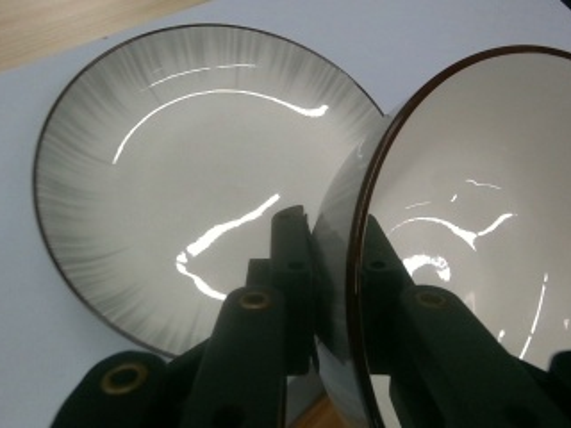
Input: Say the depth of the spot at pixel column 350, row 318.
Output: approx. 6.7 centimetres
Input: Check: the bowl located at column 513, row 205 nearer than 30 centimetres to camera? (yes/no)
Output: yes
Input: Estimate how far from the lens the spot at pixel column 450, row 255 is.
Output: approx. 13.0 centimetres
